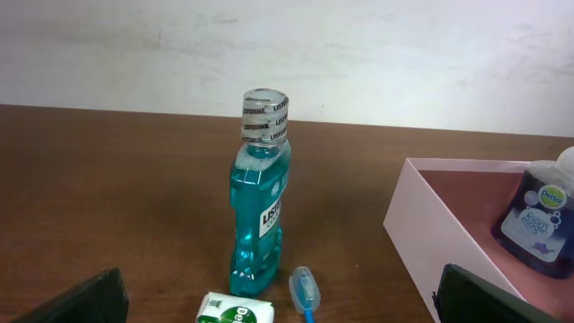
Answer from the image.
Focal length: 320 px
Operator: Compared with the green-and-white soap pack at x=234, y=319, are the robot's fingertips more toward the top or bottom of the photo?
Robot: top
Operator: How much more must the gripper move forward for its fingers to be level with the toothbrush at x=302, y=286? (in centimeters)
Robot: roughly 13.3 centimeters
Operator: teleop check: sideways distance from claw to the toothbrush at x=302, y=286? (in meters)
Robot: 0.015 meters to the right
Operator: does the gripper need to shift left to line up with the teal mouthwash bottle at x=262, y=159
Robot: yes
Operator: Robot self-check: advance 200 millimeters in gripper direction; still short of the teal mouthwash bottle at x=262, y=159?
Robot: no
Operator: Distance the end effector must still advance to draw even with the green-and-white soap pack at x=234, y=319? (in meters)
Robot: roughly 0.089 meters
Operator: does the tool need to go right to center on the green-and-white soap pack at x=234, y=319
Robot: no
